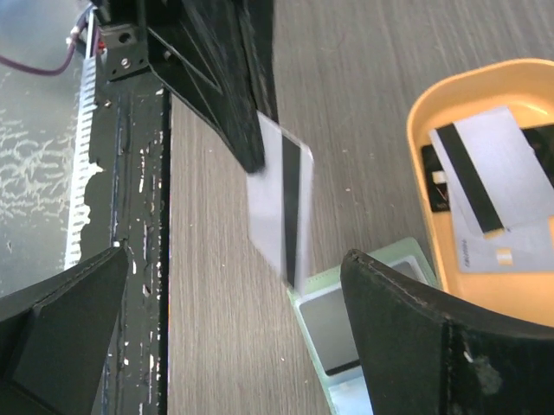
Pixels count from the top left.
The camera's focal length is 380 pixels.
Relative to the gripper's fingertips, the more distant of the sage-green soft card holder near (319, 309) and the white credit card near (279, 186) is the sage-green soft card holder.
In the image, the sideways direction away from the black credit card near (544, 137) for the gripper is left.
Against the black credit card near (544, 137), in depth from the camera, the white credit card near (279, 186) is closer.
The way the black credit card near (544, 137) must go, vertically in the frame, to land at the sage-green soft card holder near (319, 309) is down.
